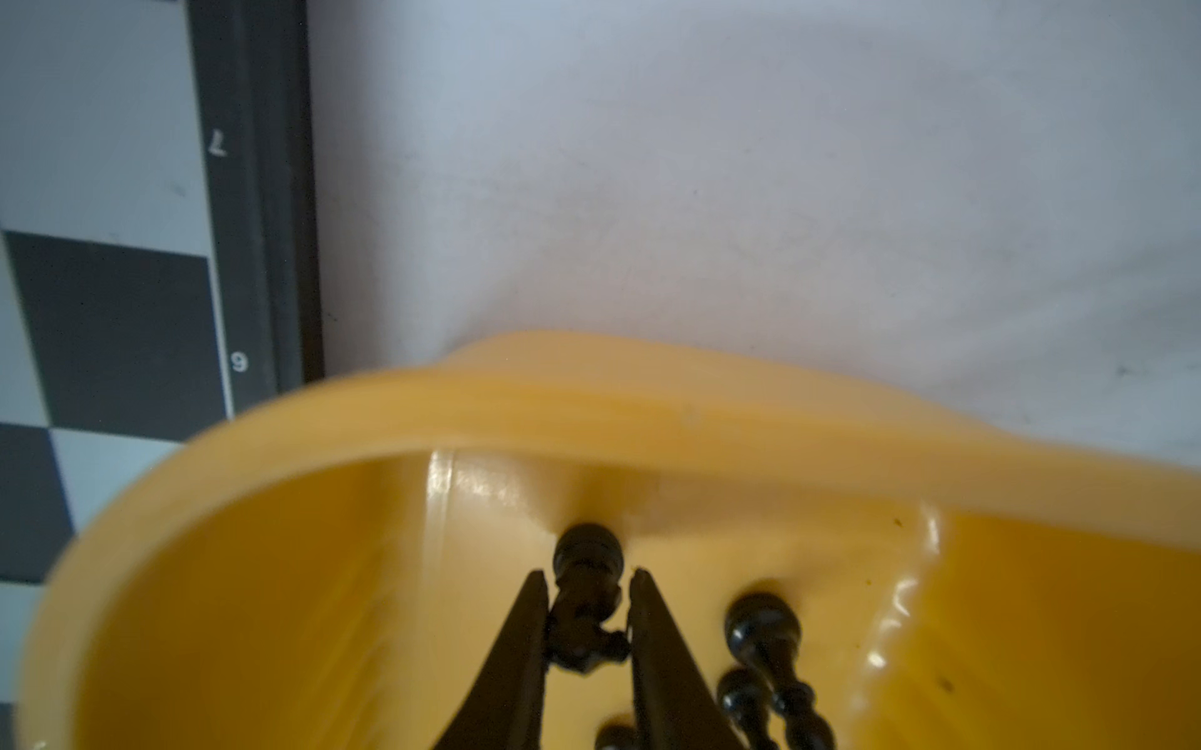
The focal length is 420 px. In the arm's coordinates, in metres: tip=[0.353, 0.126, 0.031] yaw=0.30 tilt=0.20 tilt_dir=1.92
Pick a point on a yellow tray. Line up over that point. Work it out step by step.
Yellow tray: at (277, 602)
Spot straight below the gripper: (580, 594)
Offset right in the picture ~ -0.050 m
Offset up in the picture ~ 0.018 m
Picture right, in the arm's axes = (cos(yaw), sin(yaw)) = (cos(0.30), sin(0.30)) = (0.955, 0.296)
Picture up, in the arm's axes = (-sin(yaw), cos(yaw)) = (-0.296, 0.955)
Move = offset right * picture right + offset up * picture up = -0.050 * (0.955, 0.296) + 0.018 * (-0.296, 0.955) = (-0.053, 0.002) m
New position = tip + move = (0.353, 0.126) + (-0.053, 0.002) = (0.300, 0.128) m
Distance to move = sqrt((-0.053)**2 + 0.002**2) = 0.053 m
Lined up to begin with (within 0.02 m)? 0.053 >= 0.02, so no
